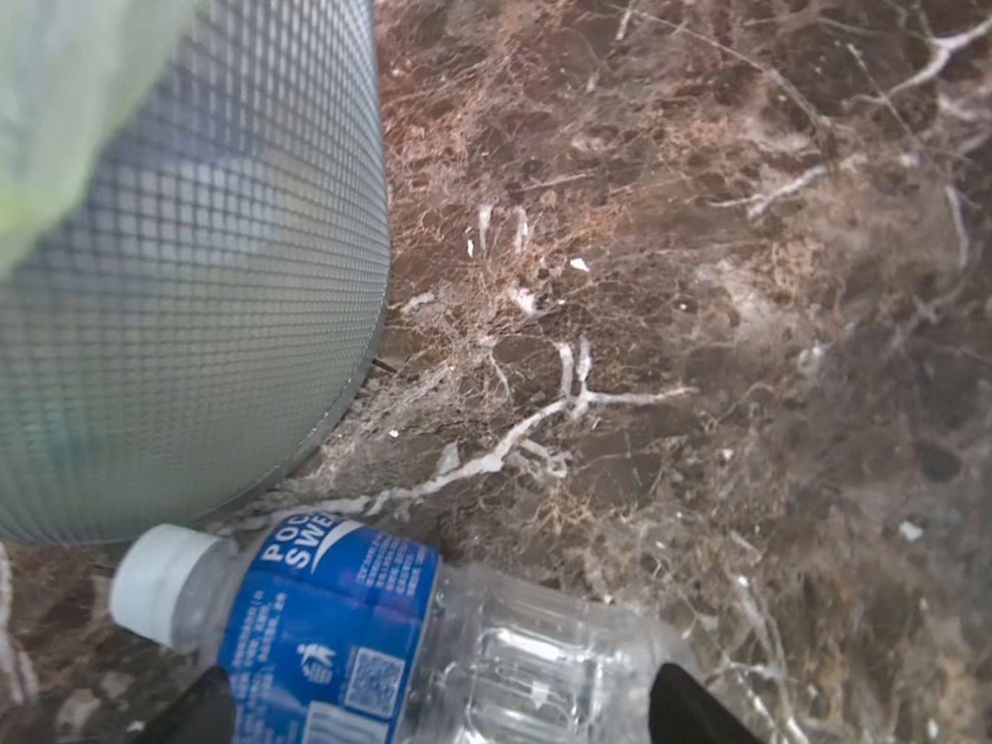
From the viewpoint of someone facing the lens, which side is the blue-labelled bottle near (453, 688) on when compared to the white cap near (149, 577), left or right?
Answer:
Left.
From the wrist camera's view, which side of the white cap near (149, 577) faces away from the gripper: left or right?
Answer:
Left.
